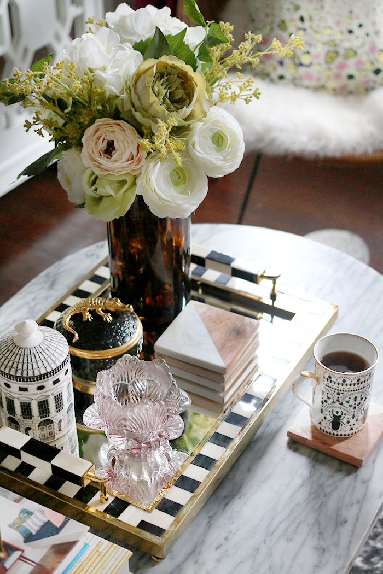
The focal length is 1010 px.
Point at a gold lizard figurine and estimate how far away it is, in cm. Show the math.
Position in the image: (93, 307)
Opposite edges: (62, 321), (130, 305)
Size in the image = √((130 - 62)² + (321 - 305)²) = 70 px
Real size ≈ 9.1 cm
Depth = focal length × real size / size in the image = 1010 × 9.1 / 70 = 131.3 cm
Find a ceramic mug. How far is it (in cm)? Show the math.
Position in the image: (340, 383)
Opposite edges: (333, 435), (348, 333)
Size in the image = √((348 - 333)² + (435 - 333)²) = 103 px
Real size ≈ 12.8 cm
Depth = focal length × real size / size in the image = 1010 × 12.8 / 103 = 125.5 cm
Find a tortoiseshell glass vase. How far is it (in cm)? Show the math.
Position in the image: (150, 264)
Opposite edges: (139, 195), (160, 332)
Size in the image = √((160 - 139)² + (332 - 195)²) = 139 px
Real size ≈ 18.7 cm
Depth = focal length × real size / size in the image = 1010 × 18.7 / 139 = 135.9 cm
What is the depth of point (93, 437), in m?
1.256
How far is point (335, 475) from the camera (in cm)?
123.7
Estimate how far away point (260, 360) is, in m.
1.376
